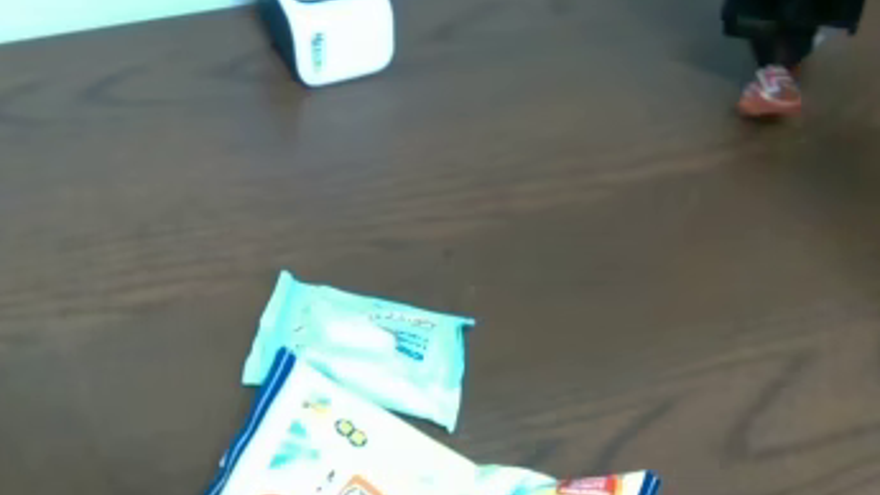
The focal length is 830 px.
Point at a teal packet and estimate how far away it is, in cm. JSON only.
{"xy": [383, 345], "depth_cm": 51.3}
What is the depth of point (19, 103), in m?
0.645
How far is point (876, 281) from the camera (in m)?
0.581
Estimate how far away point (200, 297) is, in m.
0.531
